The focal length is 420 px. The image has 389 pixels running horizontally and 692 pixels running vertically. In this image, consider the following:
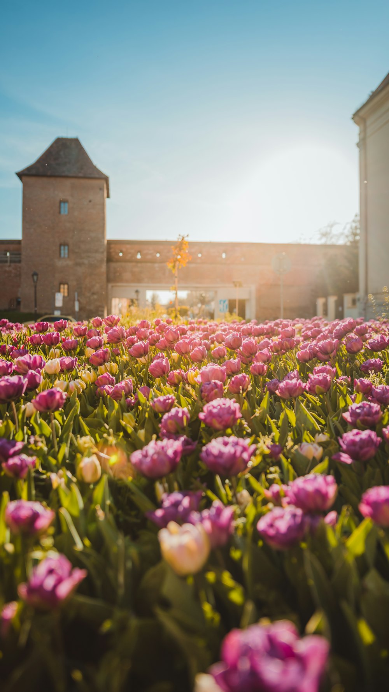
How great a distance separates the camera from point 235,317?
973 centimetres

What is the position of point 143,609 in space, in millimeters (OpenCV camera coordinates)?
(-89, 456, 736)

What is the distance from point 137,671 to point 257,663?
1.11 ft

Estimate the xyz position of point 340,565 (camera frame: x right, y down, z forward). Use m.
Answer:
(0.25, 0.37, 0.72)

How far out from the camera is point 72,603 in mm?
686

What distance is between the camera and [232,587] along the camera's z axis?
0.71m

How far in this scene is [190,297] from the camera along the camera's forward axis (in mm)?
76938

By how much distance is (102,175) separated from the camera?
30.1 m

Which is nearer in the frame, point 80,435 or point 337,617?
point 337,617

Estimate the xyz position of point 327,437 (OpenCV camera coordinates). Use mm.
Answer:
(412, 283, 1316)

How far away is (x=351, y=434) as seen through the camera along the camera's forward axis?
3.48ft

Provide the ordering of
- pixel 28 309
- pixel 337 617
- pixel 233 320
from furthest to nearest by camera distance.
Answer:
1. pixel 28 309
2. pixel 233 320
3. pixel 337 617

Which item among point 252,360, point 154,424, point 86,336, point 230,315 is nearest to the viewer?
point 154,424

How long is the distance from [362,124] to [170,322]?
49.1 ft

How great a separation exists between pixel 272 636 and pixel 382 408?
1349 mm

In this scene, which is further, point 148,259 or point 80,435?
point 148,259

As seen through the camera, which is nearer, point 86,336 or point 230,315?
point 86,336

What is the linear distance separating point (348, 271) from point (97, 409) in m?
29.9

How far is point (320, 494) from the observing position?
2.47 ft

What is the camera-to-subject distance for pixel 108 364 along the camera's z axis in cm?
213

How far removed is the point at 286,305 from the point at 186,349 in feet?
96.8

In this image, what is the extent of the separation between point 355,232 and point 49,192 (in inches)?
861

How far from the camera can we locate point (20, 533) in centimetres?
72
